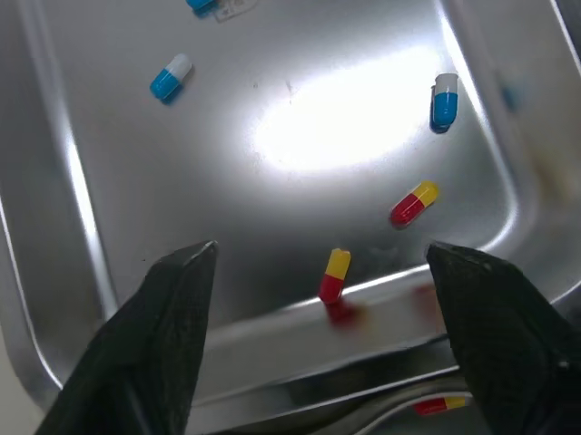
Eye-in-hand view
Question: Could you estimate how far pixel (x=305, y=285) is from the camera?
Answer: 0.137 m

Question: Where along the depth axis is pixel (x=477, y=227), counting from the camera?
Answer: 0.127 m

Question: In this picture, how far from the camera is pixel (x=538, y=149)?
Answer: 0.116 m

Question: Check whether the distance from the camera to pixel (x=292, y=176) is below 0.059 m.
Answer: no

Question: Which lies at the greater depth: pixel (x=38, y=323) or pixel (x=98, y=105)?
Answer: pixel (x=98, y=105)

